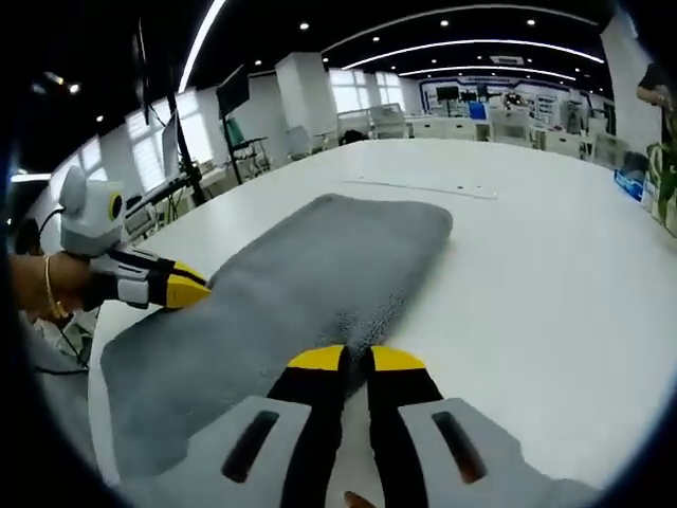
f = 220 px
[request] What distance separates the point at <311, 86> from the camera?
[reply] 143.2 inches
[request] How far is the point at <417, 236> from me, looking through this camera?
[reply] 6.9 inches
[request] Work out how far the point at <512, 203> is from the camera's viewpoint.
[reply] 9.7 inches
